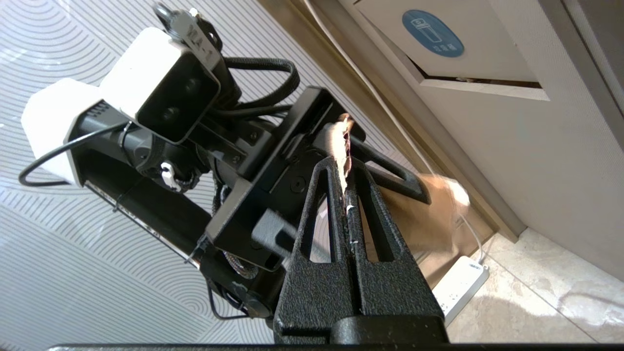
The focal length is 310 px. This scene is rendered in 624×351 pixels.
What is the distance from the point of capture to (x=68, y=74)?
0.660m

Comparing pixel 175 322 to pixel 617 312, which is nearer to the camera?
pixel 617 312

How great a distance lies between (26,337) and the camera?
2.742 feet

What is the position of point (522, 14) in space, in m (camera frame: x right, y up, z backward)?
(0.186, 0.143, -0.274)

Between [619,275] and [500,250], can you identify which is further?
[500,250]

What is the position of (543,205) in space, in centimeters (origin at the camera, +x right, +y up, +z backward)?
(47.1, -5.9, -62.9)

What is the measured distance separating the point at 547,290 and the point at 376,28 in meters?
0.713

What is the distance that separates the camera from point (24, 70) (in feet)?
2.117

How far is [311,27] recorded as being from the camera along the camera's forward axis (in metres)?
0.675

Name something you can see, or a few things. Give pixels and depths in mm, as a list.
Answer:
- built-in trash bin [468,53]: 422 mm
- blue oval sticker [433,34]: 441 mm

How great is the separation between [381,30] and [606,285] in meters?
0.705

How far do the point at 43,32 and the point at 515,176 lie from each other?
991 mm

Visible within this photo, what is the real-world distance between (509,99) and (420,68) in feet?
0.757

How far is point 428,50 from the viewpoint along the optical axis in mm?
501

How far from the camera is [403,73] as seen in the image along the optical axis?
2.103ft

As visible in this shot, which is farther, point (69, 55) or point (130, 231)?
point (130, 231)

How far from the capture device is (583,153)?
14.65 inches

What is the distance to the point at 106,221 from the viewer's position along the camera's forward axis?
2.547ft
